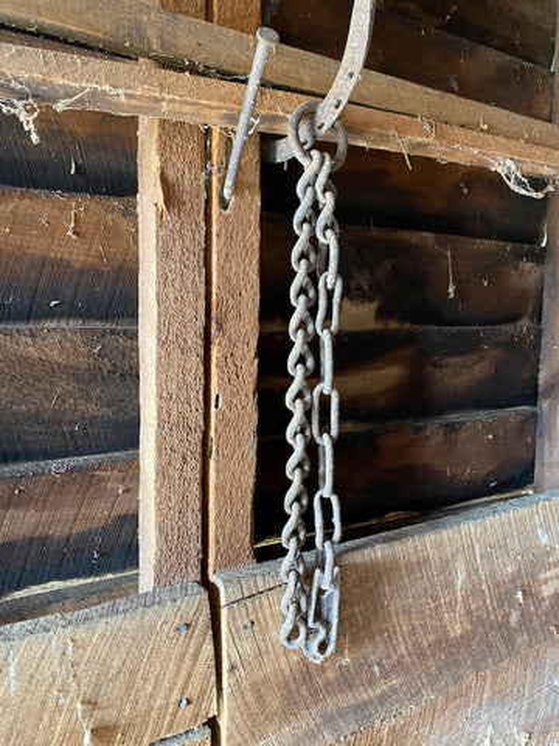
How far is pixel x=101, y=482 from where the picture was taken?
Roughly 0.878 metres.
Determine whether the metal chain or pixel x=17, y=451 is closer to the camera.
The metal chain.
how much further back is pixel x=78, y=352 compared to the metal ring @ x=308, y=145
Roughly 0.127 metres.
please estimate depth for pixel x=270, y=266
Roughly 0.943 metres.
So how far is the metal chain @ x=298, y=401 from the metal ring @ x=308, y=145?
Roughly 0.245 metres.
